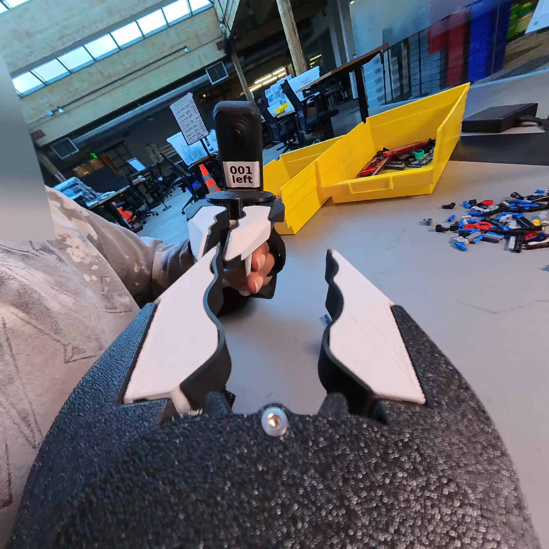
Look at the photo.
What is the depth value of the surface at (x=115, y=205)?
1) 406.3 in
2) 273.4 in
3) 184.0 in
3) 184.0 in
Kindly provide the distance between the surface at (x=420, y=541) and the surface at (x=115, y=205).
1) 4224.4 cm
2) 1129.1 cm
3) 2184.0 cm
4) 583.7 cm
4) 583.7 cm
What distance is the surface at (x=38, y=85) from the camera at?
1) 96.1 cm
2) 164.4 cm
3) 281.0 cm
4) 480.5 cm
4) 480.5 cm
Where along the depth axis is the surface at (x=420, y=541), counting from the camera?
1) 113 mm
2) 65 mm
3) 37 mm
3) 37 mm
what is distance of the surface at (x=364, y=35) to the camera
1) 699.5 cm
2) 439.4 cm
2) 439.4 cm
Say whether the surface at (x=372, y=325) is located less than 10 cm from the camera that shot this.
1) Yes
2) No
1) Yes
